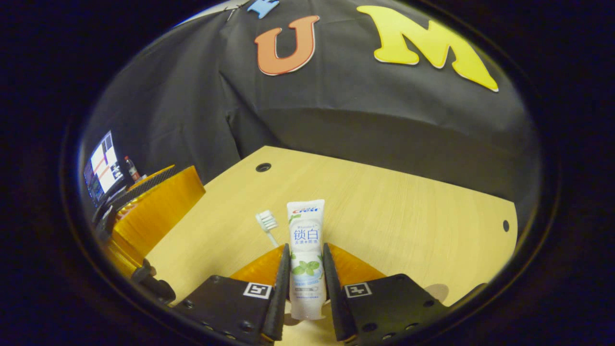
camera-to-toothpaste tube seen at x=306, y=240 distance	124 mm.
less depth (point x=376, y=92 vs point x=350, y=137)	Point x=376, y=92.
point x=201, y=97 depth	501 mm.
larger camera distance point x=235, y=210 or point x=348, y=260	Point x=235, y=210.
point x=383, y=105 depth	295 mm.
